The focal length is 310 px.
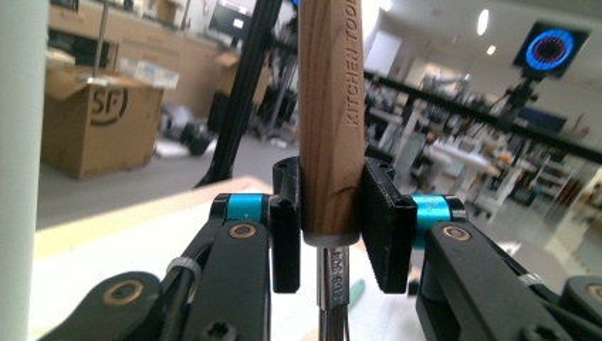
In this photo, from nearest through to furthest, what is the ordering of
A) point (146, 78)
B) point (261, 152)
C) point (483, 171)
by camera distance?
1. point (146, 78)
2. point (483, 171)
3. point (261, 152)

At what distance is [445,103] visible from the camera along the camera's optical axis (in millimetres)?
1047

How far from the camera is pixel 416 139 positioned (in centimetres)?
358.4

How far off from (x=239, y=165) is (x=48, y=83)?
55.60 inches

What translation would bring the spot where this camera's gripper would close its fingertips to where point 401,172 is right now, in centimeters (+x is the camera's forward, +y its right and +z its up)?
(353.8, 117.2, -2.1)

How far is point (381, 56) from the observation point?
5.504 m

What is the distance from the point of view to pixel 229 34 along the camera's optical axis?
3491mm

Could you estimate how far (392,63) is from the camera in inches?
216.43

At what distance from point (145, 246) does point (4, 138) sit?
349 millimetres

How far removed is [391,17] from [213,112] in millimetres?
4005

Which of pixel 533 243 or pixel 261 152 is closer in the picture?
pixel 261 152

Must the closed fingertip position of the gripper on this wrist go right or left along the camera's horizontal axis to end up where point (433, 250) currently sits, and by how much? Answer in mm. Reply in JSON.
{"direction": "right", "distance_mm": 20}

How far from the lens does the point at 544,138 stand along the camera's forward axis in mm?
916

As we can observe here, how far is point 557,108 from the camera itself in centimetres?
443.7

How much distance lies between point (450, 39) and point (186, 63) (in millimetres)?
4381

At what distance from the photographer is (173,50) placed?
287.6cm

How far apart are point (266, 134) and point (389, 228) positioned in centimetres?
363.0

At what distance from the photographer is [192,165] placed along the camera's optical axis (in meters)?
2.357

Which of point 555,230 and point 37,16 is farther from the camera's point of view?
point 555,230

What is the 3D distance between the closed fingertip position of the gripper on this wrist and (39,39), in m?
0.130

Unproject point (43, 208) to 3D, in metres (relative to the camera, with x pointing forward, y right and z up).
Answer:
(1.381, -1.167, -0.172)

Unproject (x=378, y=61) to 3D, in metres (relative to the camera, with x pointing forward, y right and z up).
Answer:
(5.539, 1.386, 1.952)

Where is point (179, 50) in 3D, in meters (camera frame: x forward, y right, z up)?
(2.921, -1.160, 1.140)

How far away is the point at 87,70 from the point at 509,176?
14.962ft

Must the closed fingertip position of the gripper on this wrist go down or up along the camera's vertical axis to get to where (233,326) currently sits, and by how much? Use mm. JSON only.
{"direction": "down", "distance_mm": 17}

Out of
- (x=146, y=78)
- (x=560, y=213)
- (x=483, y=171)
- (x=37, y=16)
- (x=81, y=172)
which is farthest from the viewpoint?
(x=560, y=213)

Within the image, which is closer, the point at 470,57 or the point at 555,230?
the point at 555,230
